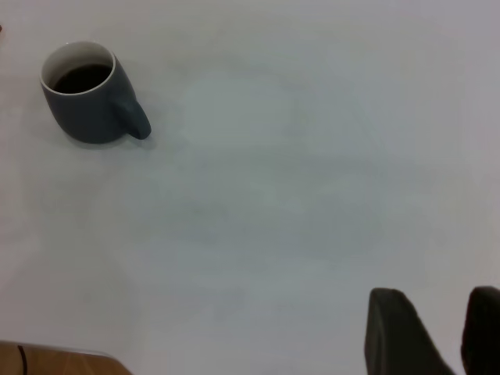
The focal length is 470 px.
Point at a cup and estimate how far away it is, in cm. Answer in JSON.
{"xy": [89, 93], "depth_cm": 50.1}
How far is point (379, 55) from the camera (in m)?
0.636
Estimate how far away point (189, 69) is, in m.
0.624
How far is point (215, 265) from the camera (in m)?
0.498
